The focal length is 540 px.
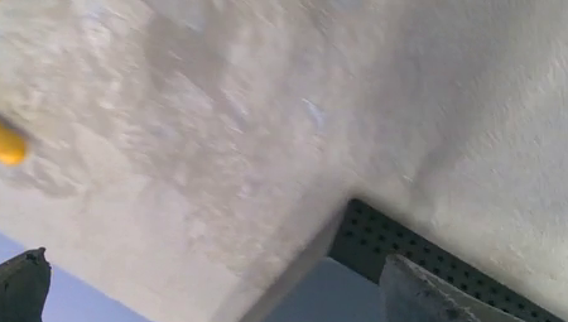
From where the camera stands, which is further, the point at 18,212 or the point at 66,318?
the point at 66,318

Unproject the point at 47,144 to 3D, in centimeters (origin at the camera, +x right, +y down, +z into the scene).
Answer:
(-10.5, -0.7, 23.4)

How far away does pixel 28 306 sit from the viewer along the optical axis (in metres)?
0.12

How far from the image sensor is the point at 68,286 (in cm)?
35.1

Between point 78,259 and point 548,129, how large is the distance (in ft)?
0.85

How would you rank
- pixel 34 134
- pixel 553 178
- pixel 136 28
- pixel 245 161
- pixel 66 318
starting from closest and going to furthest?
1. pixel 553 178
2. pixel 136 28
3. pixel 245 161
4. pixel 34 134
5. pixel 66 318

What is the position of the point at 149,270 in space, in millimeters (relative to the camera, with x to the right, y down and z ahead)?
(-71, 58, 280)

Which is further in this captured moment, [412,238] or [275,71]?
[412,238]

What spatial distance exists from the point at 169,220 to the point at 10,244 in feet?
0.59

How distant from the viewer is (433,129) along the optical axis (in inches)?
5.85

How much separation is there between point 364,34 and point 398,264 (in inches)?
2.26

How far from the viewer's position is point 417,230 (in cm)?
17.8

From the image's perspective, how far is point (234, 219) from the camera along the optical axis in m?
0.21

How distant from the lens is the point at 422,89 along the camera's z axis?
0.14 meters

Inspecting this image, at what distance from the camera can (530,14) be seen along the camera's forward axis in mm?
119

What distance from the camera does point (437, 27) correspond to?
0.13 metres

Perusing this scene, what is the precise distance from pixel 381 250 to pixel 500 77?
6.4 centimetres

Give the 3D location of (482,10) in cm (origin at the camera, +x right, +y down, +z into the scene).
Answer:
(4.3, -3.3, 12.2)

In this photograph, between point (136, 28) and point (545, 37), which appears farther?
point (136, 28)

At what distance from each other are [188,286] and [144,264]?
0.03 metres

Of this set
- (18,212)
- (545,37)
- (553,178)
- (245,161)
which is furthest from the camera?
(18,212)

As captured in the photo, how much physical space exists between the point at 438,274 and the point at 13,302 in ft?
0.40

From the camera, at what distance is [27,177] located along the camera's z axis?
263mm
